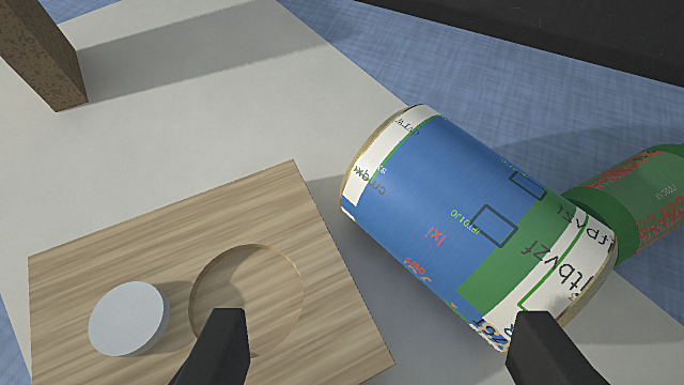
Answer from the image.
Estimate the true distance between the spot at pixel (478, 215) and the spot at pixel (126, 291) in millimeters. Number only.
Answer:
159
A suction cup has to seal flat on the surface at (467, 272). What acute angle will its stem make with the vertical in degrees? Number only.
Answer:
56
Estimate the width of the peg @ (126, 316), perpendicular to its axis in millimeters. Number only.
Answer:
31
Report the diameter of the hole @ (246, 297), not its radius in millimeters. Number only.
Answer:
54
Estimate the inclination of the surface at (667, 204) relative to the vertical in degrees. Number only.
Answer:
63
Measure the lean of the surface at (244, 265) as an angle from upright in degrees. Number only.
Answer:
90
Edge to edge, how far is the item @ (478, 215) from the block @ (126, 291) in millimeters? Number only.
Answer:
11
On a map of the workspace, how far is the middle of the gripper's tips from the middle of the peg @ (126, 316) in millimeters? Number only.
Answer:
105
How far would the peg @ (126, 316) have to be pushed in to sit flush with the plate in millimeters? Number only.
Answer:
8
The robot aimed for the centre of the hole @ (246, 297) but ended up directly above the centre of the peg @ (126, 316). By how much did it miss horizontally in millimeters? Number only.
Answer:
51
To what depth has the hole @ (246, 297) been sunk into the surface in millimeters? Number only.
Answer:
6
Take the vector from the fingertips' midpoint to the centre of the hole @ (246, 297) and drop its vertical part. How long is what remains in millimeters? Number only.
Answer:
60
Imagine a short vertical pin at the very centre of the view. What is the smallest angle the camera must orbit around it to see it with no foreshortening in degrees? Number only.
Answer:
60
